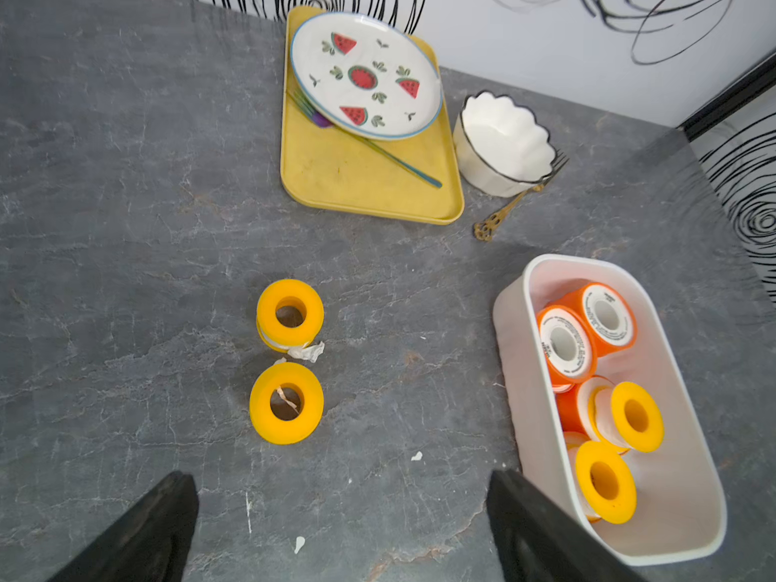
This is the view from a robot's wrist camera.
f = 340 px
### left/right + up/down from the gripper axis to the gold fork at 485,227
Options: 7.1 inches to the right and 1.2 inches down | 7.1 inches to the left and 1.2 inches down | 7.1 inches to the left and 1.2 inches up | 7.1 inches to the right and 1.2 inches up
7.1 inches to the right and 1.2 inches down

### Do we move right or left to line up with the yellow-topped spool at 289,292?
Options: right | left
left

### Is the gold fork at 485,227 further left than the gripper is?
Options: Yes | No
No

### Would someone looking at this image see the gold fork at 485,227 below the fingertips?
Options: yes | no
no

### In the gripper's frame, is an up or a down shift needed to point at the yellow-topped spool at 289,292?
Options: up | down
down

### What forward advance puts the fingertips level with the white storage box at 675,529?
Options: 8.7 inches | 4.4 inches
4.4 inches

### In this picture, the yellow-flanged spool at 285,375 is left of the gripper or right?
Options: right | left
left

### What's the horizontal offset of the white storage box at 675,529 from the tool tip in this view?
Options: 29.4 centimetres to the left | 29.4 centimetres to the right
29.4 centimetres to the right

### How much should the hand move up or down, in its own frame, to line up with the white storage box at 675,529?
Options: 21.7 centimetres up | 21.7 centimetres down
21.7 centimetres down

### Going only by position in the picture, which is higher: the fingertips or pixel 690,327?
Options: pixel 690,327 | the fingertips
pixel 690,327

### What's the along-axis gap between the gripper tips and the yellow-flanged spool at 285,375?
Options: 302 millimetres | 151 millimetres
151 millimetres

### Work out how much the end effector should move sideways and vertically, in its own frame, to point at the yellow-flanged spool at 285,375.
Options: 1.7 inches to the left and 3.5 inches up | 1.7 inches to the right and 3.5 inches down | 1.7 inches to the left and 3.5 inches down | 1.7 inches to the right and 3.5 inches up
1.7 inches to the left and 3.5 inches down

